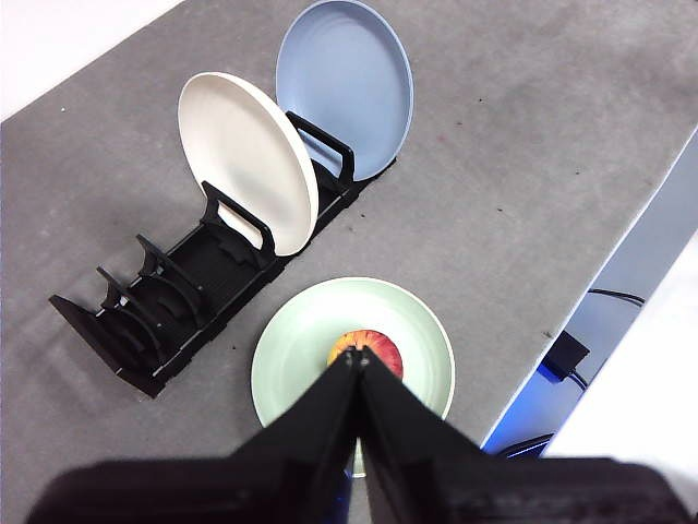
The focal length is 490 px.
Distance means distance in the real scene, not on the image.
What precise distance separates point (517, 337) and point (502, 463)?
1.614 feet

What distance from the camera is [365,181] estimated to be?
616mm

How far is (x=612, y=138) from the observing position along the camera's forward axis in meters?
0.64

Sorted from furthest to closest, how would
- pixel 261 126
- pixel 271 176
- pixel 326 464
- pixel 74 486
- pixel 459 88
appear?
pixel 459 88, pixel 271 176, pixel 261 126, pixel 326 464, pixel 74 486

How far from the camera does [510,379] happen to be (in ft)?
1.64

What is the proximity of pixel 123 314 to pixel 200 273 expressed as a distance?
92mm

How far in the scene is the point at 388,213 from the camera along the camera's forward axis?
608 mm

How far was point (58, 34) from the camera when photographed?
728 millimetres

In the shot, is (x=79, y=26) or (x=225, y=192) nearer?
(x=225, y=192)

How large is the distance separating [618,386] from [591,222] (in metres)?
0.20

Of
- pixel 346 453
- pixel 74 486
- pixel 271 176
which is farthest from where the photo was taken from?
pixel 271 176

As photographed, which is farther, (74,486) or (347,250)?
(347,250)

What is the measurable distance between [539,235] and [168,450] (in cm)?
46.1

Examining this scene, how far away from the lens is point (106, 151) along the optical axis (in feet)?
2.26

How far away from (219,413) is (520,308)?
0.33m

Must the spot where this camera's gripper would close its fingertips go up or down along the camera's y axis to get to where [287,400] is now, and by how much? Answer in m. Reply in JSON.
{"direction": "down", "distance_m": 0.111}

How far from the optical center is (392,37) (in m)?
0.51

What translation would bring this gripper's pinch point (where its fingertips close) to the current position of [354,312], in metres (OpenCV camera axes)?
(-0.002, 0.027, 0.403)

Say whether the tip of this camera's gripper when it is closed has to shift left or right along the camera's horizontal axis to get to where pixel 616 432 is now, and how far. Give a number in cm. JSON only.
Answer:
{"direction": "right", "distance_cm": 24.6}

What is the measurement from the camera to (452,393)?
1.549 feet

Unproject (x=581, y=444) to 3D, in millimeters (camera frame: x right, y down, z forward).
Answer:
(212, 171, 469)

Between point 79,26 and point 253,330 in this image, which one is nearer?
point 253,330

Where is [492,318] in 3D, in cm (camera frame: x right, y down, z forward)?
(14.6, 5.9, 53.3)

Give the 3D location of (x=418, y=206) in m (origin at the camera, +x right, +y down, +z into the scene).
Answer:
(0.075, -0.069, 0.610)

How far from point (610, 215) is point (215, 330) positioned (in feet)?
1.55

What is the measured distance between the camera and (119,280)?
58.5cm

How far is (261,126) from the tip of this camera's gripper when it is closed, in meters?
0.40
